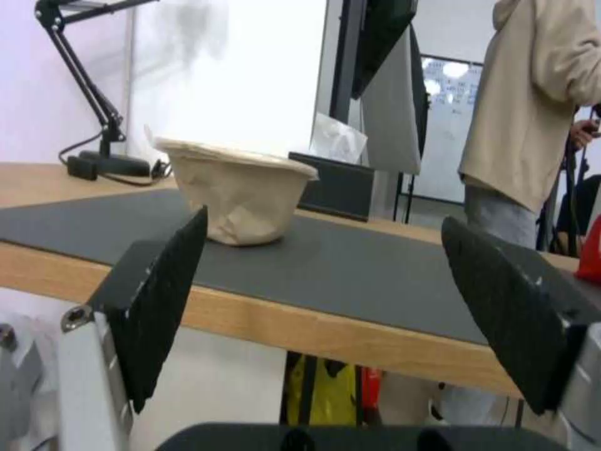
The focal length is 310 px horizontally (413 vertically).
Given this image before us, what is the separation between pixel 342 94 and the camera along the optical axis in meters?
0.965

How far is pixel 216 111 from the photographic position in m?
0.864

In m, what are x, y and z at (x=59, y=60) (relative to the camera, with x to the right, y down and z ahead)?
(-0.661, -0.342, 0.824)

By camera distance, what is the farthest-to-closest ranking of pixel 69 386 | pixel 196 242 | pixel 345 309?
pixel 345 309, pixel 196 242, pixel 69 386

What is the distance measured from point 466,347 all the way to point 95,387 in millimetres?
220

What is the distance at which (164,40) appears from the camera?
2.794 ft

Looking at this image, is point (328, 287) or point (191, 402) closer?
point (328, 287)

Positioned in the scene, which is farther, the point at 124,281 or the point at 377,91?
the point at 377,91

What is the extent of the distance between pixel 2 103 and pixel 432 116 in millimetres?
2758

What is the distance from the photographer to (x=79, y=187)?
1.478 ft

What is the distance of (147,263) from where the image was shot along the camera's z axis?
3.52 inches

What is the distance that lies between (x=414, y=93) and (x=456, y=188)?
4.048 ft

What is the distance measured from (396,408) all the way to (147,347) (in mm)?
1706

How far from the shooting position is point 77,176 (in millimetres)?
527

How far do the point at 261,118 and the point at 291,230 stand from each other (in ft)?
1.603

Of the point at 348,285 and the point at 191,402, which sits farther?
the point at 191,402

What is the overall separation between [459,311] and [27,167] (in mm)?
677

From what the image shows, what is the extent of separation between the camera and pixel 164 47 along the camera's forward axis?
0.853 meters

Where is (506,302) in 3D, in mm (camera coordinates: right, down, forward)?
(60, 17, 89)

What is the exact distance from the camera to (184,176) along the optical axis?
0.271 m

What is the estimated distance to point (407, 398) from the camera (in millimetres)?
1649

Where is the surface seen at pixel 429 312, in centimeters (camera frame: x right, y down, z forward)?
(10.6, 5.3, 25.1)

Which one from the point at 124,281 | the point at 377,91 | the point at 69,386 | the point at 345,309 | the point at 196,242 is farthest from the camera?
the point at 377,91
